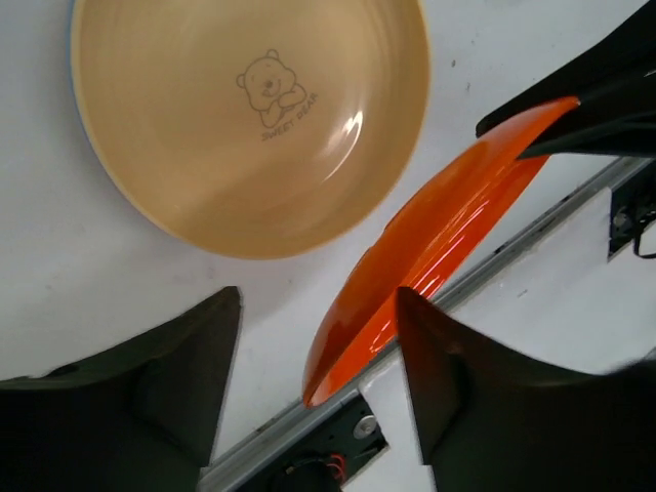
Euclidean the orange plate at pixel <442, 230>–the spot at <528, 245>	0.390 meters
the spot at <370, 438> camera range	0.445 meters
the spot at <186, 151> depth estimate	0.229 meters
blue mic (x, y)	not visible
